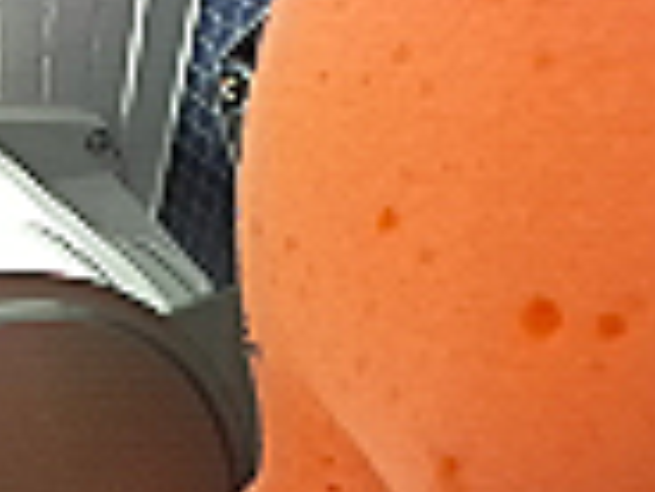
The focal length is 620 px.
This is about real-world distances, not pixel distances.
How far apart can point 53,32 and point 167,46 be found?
0.187 metres

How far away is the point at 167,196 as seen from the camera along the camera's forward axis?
129.0cm

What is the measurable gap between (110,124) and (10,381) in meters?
1.057

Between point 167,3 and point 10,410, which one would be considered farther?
point 167,3

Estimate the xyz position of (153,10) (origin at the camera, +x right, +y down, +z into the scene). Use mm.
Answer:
(-284, -387, 1058)

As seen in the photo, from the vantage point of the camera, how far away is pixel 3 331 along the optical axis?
15.4cm

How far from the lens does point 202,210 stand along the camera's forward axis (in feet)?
4.015

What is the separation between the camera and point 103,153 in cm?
109.7

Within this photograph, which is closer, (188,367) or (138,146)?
(188,367)

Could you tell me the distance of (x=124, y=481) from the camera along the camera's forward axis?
0.173m

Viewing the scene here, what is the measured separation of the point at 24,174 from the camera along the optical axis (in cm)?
89.2

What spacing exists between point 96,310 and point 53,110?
3.241 ft

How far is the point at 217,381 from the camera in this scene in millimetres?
199

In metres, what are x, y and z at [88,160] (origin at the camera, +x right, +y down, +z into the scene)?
(-0.398, -0.143, 1.082)

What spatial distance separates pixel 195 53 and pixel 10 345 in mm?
1074

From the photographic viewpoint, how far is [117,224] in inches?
38.93

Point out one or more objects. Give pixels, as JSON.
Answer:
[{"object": "orange sponge", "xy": [615, 231]}]
